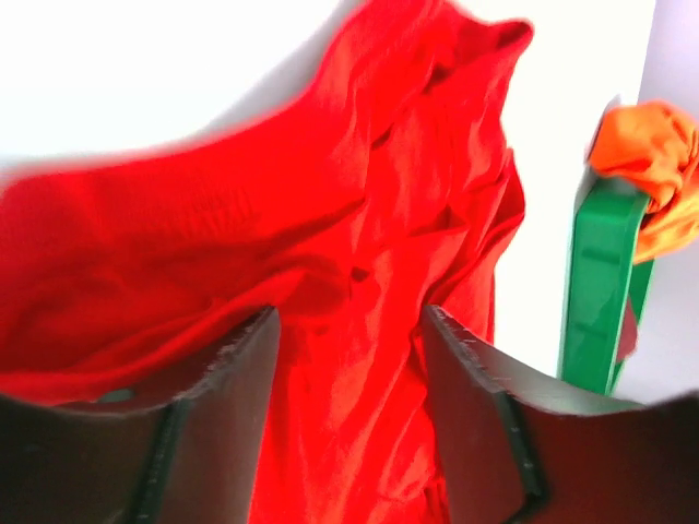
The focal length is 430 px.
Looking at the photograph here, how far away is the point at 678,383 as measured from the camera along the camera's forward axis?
0.838m

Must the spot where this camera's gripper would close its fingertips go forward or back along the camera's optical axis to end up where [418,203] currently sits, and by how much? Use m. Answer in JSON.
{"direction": "forward", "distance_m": 0.052}

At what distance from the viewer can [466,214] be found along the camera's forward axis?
0.765ft

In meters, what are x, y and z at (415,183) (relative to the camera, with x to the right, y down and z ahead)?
(0.028, -0.037, 0.195)

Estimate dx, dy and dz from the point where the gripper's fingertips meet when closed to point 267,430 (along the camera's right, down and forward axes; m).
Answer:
(-0.030, 0.043, 0.007)

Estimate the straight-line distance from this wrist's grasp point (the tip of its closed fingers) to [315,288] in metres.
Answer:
0.018

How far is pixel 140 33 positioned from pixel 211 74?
20 millimetres

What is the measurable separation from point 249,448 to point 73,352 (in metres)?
0.050

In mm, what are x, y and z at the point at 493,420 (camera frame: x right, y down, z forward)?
(25, 28, 76)

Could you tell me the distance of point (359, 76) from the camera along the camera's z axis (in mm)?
154

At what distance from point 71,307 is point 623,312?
55.8cm

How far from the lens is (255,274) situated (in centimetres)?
14.0

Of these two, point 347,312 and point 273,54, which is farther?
point 347,312

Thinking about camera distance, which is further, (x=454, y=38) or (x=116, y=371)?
(x=454, y=38)

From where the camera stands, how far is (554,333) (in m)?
0.528

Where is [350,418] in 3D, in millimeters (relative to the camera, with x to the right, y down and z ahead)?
(-1, 70, 196)

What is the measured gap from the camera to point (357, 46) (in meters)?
0.150

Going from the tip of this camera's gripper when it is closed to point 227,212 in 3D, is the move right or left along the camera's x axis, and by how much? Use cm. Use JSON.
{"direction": "left", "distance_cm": 3.5}

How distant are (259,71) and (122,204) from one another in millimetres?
56

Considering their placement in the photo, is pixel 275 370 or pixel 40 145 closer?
pixel 40 145

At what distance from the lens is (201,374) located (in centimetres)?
8.7

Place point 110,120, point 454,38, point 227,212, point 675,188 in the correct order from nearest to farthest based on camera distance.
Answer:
point 110,120
point 227,212
point 454,38
point 675,188

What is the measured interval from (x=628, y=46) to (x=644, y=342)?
1.973 feet

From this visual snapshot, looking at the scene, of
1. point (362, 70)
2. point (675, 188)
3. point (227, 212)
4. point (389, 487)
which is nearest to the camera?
point (227, 212)

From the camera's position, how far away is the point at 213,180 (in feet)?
0.388

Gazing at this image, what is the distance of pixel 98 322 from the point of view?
109 millimetres
